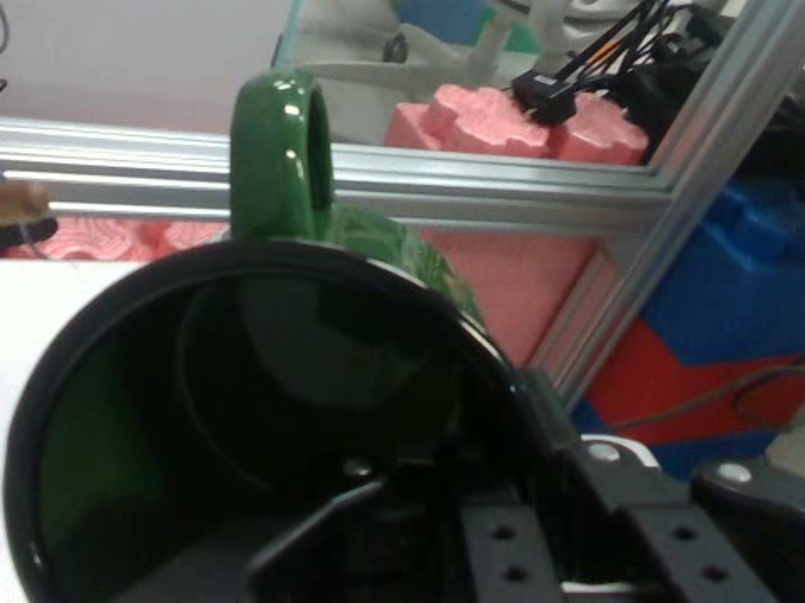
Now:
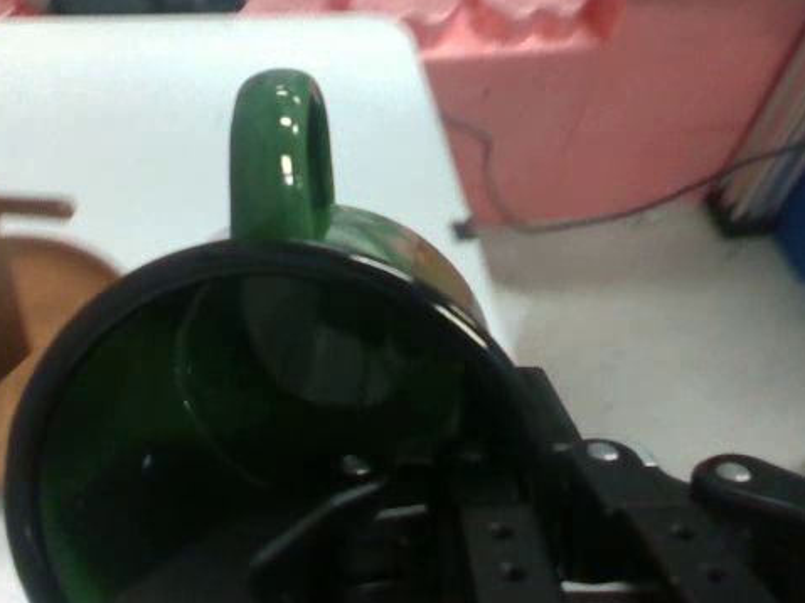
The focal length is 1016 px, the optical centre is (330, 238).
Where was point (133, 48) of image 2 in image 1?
out of view
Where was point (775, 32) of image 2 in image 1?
[551, 282]
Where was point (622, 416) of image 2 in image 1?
out of view
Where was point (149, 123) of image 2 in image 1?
out of view
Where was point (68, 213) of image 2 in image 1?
out of view
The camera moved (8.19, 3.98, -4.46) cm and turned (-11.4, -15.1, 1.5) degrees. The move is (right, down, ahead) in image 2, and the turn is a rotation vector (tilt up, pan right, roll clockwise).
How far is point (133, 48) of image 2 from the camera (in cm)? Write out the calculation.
In image 1: out of view, so can't triangulate
Depth ≈ 69.1 cm
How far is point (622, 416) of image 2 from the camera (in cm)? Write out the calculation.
In image 1: out of view, so can't triangulate
Depth ≈ 121.8 cm
